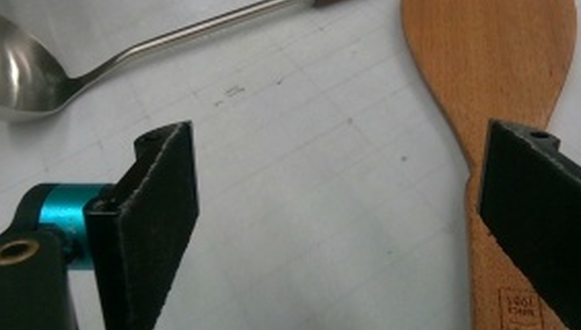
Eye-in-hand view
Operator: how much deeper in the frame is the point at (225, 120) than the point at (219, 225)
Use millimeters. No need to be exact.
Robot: The depth of the point at (225, 120) exceeds that of the point at (219, 225) by 30 millimeters.
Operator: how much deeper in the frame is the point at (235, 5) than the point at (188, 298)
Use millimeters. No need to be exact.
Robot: The depth of the point at (235, 5) exceeds that of the point at (188, 298) by 96 millimeters.
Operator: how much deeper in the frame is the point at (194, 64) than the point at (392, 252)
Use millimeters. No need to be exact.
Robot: The depth of the point at (194, 64) exceeds that of the point at (392, 252) by 73 millimeters.
